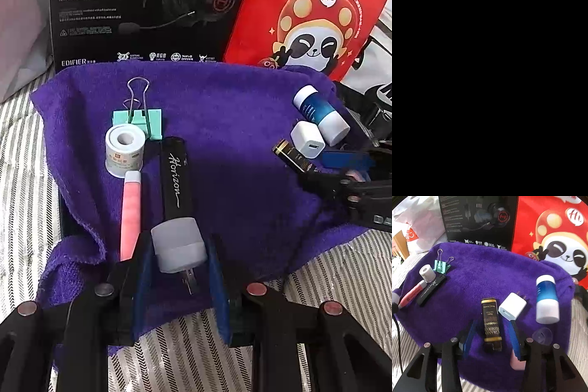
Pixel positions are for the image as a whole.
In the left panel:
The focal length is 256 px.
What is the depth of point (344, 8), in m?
0.23
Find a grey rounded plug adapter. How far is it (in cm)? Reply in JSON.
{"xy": [179, 245], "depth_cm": 10.9}
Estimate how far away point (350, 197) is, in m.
0.15
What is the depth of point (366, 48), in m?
0.30
